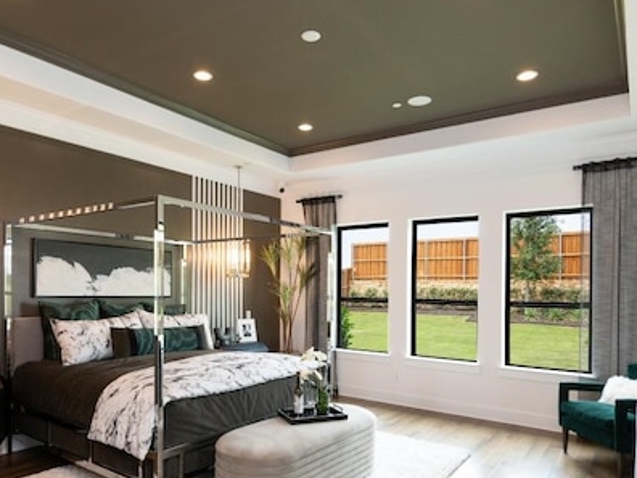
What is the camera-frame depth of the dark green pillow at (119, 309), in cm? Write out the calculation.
Opposite edges: (99, 307), (135, 307)
True span across the view ≈ 36.8 cm
Span in pixels = 135 − 99 = 36 px
Focal length ≈ 500 px
Depth = focal length × true span / span in pixels = 500 × 36.8 / 36 = 511.1 cm
